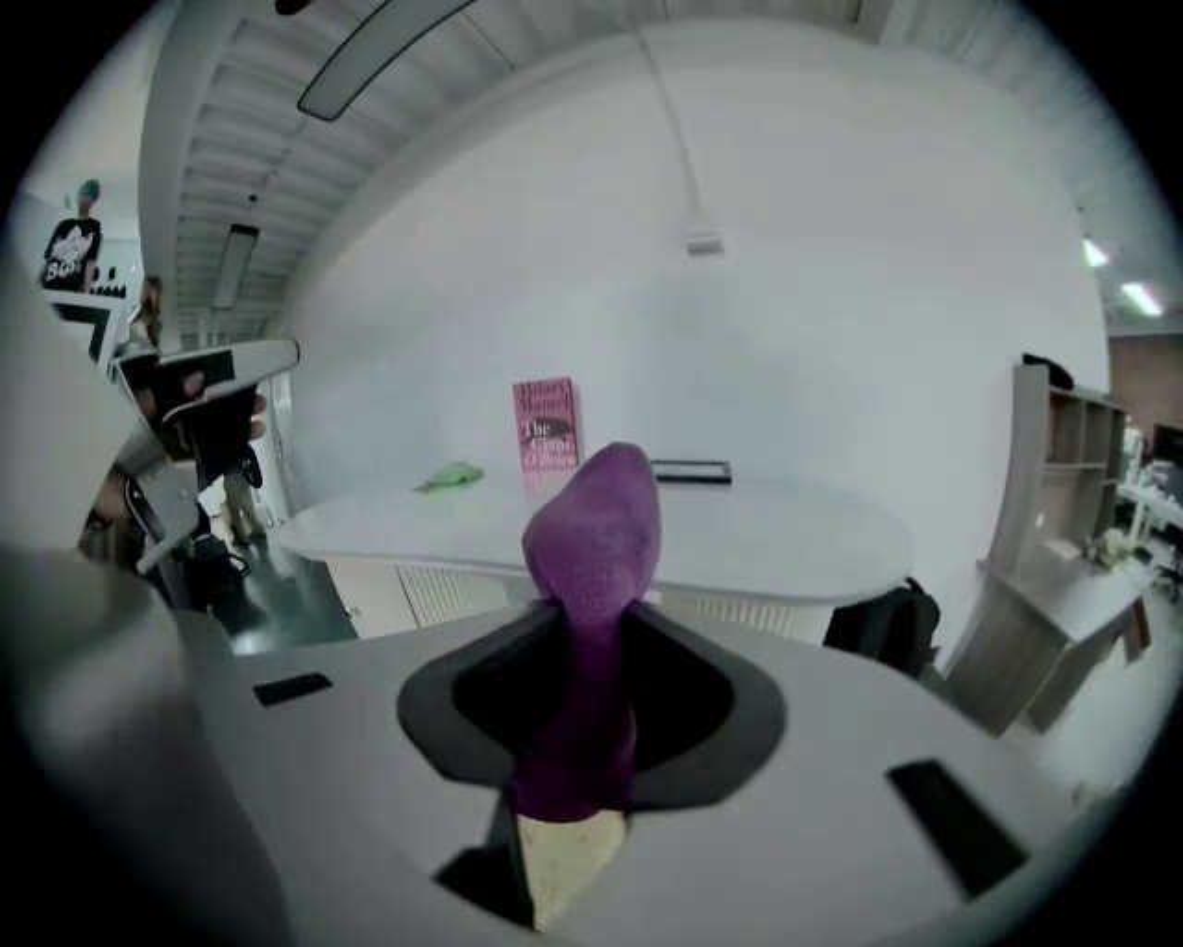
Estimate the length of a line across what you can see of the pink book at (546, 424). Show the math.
Actual size ≈ 15.9 cm
Edges: (518, 427), (575, 422)
Size in pixels = √((575 - 518)² + (427 - 422)²) = 57 px
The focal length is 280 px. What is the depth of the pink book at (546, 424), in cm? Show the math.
Distance = focal length × actual size / size in pixels = 280 × 15.9 / 57 = 78.1 cm
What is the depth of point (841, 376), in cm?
51.5
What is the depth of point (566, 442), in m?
0.730
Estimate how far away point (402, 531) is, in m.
0.381
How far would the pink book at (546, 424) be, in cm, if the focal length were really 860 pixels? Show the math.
Distance = focal length × actual size / size in pixels = 860 × 15.9 / 57 = 239.9 cm
